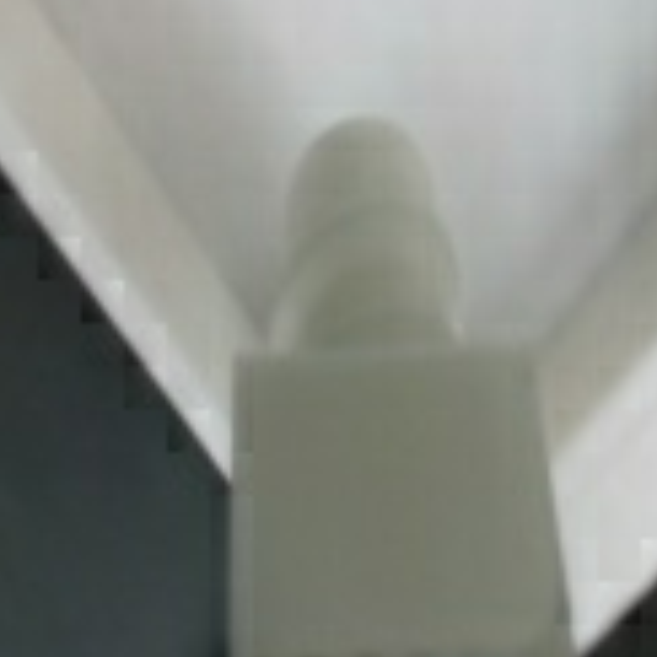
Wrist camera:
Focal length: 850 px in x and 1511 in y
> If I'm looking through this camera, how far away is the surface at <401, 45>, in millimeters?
The depth is 176 mm.
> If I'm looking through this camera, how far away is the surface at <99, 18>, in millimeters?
The depth is 180 mm.
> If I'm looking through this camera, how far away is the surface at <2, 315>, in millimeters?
The depth is 207 mm.
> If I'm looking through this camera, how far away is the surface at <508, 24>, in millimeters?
The depth is 173 mm.
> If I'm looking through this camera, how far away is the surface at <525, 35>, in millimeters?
The depth is 173 mm.
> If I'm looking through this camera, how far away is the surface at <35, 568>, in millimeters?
The depth is 230 mm.
